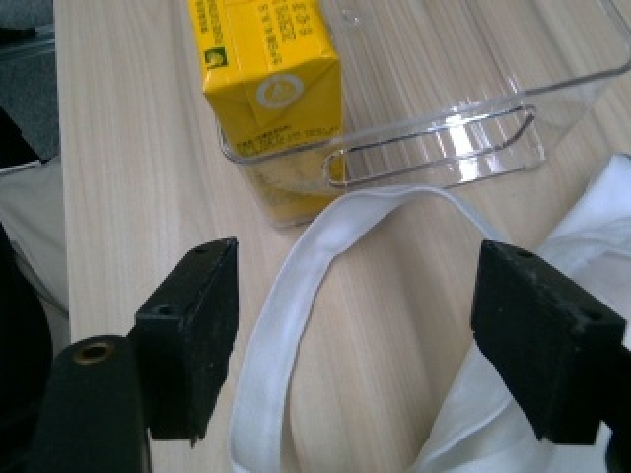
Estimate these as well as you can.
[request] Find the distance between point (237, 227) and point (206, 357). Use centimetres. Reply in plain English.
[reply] approx 15.6 centimeters
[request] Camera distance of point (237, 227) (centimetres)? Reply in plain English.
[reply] About 22.8 centimeters from the camera.
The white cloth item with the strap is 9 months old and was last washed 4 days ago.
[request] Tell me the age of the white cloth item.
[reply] 9 months
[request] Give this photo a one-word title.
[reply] Tabletop
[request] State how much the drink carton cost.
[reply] Can't tell from the photo.
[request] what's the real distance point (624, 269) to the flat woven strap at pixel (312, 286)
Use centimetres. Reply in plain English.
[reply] The distance is about 13.6 centimeters.
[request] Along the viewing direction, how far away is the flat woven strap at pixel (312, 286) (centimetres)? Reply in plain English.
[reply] It's about 21.1 centimeters away.
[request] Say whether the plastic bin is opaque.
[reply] No, it's see-through.
